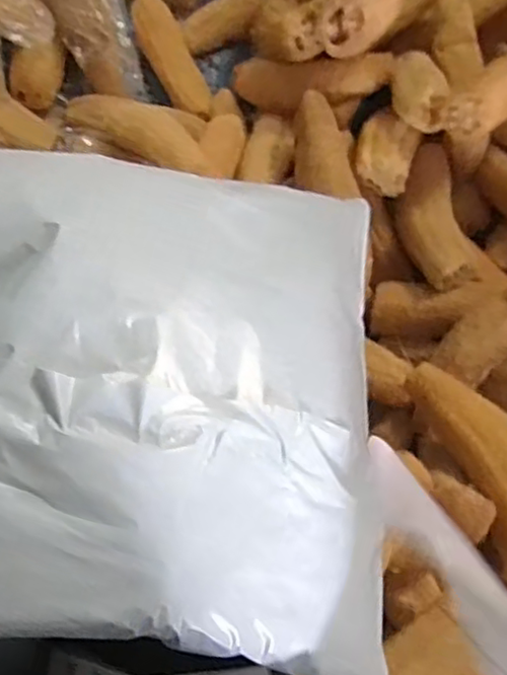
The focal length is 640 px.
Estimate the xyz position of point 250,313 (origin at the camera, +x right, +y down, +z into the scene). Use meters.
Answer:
(-0.005, -0.010, 0.351)

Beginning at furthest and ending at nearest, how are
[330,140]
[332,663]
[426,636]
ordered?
1. [330,140]
2. [426,636]
3. [332,663]

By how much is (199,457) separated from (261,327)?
0.283ft

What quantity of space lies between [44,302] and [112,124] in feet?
2.32

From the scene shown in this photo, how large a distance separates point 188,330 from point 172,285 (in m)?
0.03

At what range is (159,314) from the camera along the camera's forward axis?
32.6 centimetres

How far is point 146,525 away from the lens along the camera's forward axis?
0.27m

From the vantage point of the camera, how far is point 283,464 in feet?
1.04

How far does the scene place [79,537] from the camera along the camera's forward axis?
27.0cm

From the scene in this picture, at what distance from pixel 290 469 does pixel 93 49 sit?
3.053 ft

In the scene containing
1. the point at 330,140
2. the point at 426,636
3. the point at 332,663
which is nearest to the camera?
the point at 332,663

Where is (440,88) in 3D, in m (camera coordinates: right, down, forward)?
(0.219, -0.297, 0.911)

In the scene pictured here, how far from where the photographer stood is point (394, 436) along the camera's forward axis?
2.891ft

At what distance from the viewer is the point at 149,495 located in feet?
0.90

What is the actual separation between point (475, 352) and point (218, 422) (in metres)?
0.59

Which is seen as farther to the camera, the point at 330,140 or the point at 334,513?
the point at 330,140

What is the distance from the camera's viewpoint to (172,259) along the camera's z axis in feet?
1.14

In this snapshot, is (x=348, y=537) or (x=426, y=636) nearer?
(x=348, y=537)

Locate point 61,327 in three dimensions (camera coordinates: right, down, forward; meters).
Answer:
(-0.095, -0.003, 0.302)

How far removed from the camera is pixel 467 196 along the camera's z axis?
1.04 metres

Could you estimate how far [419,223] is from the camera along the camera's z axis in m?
0.92

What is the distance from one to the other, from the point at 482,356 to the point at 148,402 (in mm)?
624
